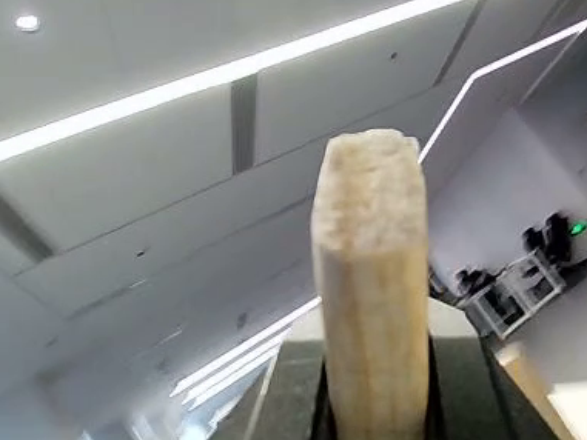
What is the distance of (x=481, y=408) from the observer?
0.196 feet

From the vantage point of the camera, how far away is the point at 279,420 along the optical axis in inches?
2.47

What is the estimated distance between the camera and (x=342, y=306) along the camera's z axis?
0.193 feet

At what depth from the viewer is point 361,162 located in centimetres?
7.0

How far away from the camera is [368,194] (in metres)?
0.06

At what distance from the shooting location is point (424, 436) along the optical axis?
6.4cm

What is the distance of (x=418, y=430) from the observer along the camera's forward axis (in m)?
0.06

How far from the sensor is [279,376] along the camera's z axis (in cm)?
7.0

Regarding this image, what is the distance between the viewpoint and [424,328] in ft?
0.20
